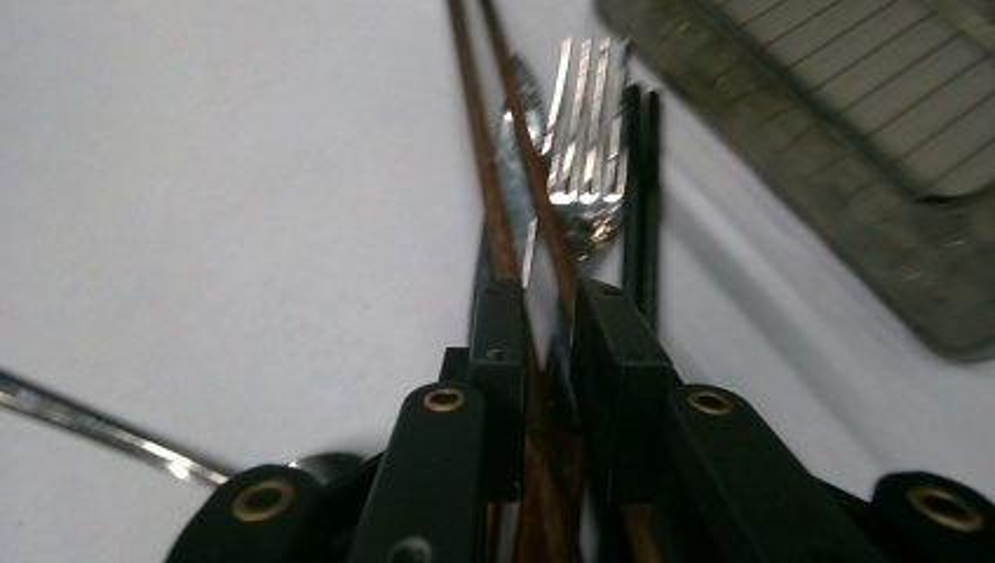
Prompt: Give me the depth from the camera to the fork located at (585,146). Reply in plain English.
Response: About 15 cm from the camera.

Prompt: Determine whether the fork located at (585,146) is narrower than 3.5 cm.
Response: Yes.

